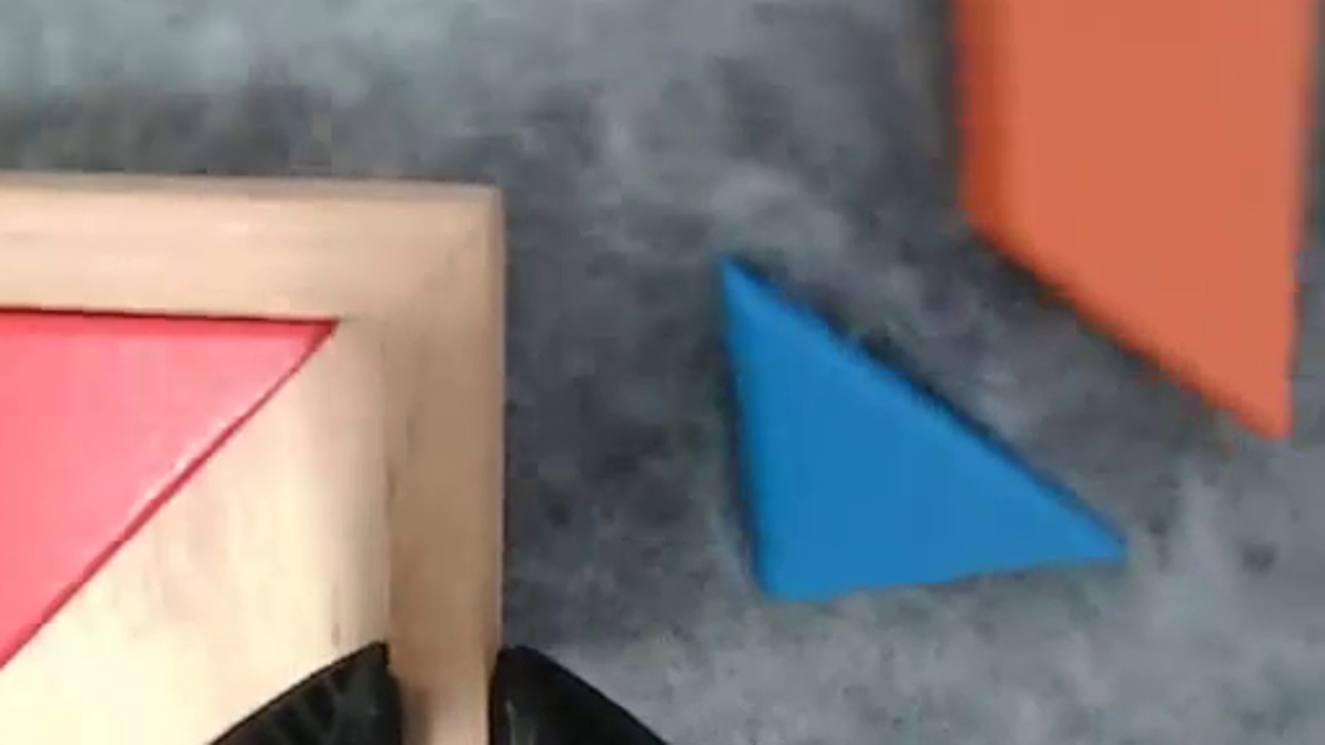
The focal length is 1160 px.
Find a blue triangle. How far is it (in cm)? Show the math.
Location: (873, 461)
Edges: (792, 598), (933, 394)
Size in pixels = √((933 - 792)² + (598 - 394)²) = 248 px
Physical size ≈ 2.4 cm
Distance = focal length × physical size / size in pixels = 1160 × 2.4 / 248 = 11.2 cm
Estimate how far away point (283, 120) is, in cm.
10.8
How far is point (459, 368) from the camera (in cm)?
10.4
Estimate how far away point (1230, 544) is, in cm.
12.0
